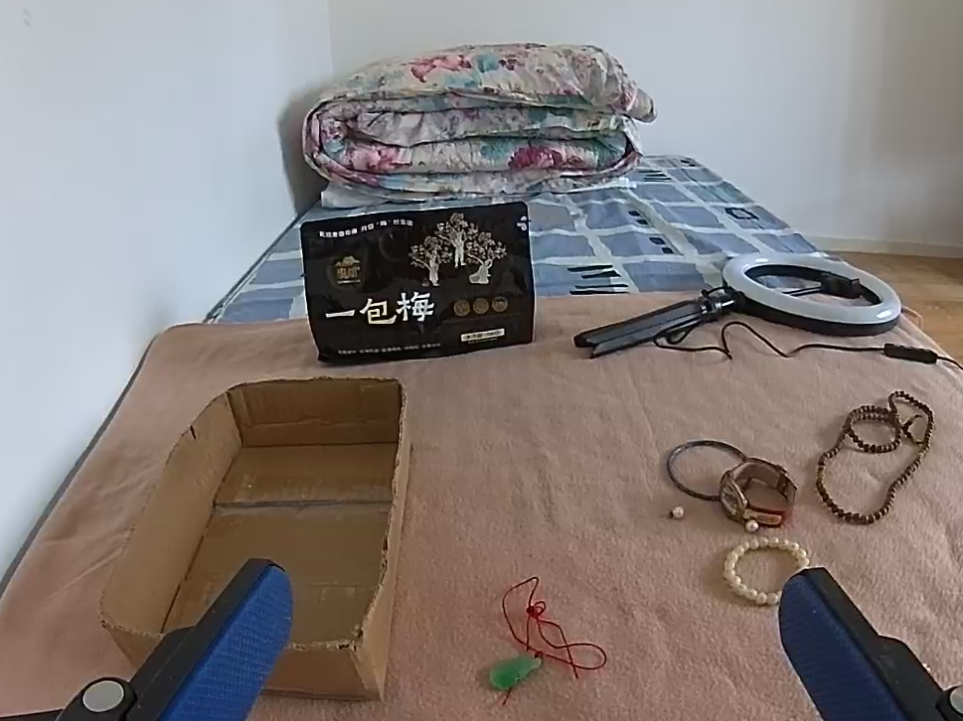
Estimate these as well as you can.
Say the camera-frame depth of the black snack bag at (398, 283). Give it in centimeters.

61cm.

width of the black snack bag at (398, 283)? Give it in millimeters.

152mm.

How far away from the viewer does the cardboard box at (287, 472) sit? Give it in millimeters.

476mm.

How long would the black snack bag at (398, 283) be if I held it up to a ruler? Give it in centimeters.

24cm.

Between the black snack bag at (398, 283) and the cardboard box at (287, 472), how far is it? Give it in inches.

9in.

